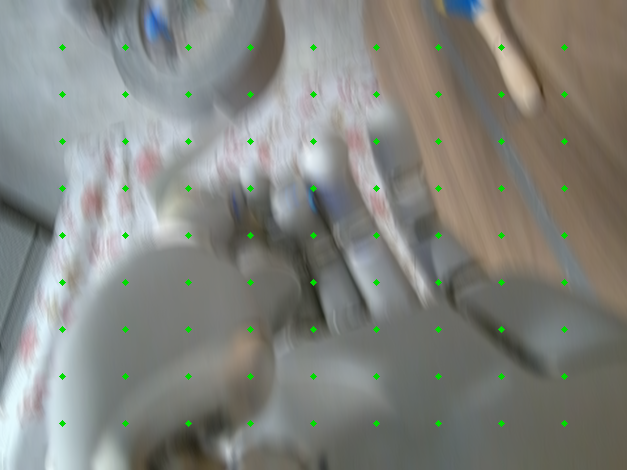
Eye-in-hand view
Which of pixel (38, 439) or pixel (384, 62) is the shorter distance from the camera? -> pixel (38, 439)
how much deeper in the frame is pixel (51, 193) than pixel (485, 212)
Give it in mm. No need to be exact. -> 822 mm
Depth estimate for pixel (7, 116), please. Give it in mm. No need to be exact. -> 878 mm
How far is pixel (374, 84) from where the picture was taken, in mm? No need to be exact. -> 791 mm
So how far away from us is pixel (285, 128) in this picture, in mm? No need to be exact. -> 768 mm
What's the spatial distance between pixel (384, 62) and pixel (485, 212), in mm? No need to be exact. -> 456 mm
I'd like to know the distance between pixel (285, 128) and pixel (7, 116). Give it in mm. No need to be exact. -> 947 mm
